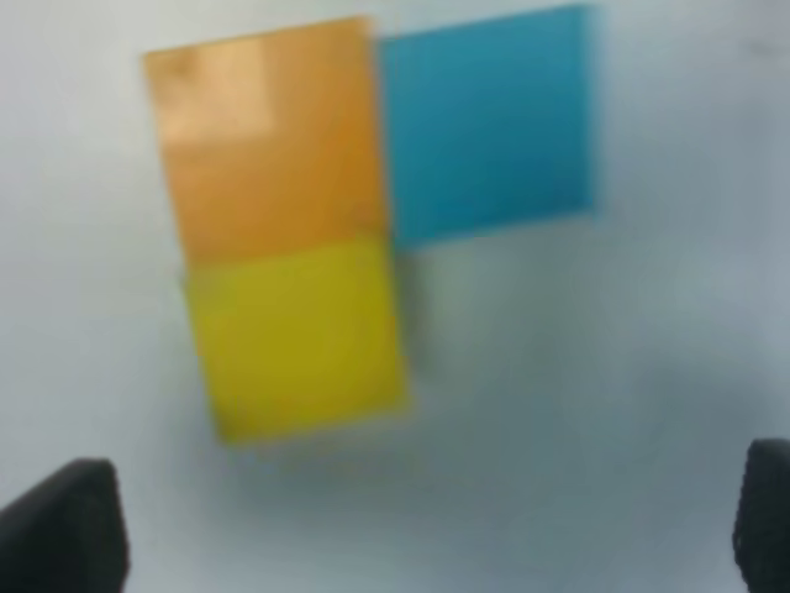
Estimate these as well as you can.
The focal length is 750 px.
If the arm swaps the places of the orange block located at (267, 117) and the blue block located at (486, 99), which way does the orange block located at (267, 117) travel in the image, right or left?
=> right
If a visual-servo error is the orange block located at (267, 117)'s pixel position minus the blue block located at (486, 99)'s, does the x part of that error point right or left?
=> left
